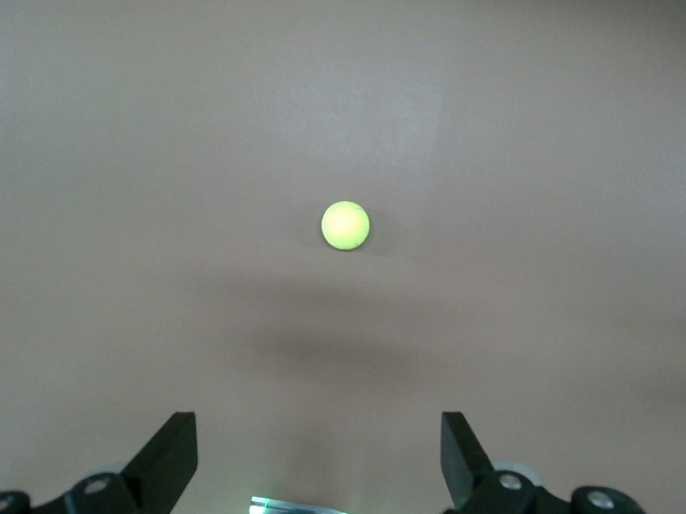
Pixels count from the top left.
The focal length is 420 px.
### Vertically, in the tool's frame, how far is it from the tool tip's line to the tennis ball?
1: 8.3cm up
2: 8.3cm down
1

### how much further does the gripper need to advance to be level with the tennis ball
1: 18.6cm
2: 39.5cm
2

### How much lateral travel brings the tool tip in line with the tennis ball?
0.7cm to the right

